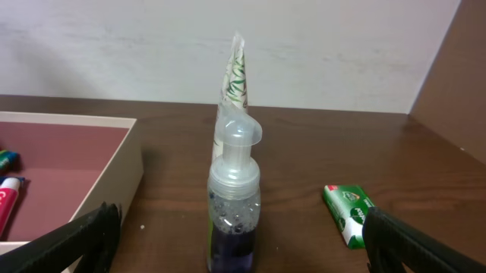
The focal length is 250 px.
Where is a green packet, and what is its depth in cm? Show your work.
Pixel: (348, 202)
Edges: (335, 221), (372, 203)
Size in the image = √((372 − 335)² + (221 − 203)²) = 41 px
Physical size ≈ 5.3 cm
Distance from the camera = focal length × physical size ÷ size in the image = 250 × 5.3 ÷ 41 = 32.3 cm
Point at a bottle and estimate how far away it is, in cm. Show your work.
Pixel: (233, 181)
Edges: (208, 187), (259, 188)
Size in the image = √((259 − 208)² + (188 − 187)²) = 51 px
Physical size ≈ 4.1 cm
Distance from the camera = focal length × physical size ÷ size in the image = 250 × 4.1 ÷ 51 = 20.1 cm
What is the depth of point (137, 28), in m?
0.509
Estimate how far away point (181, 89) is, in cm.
58.9
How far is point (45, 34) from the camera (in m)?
0.502
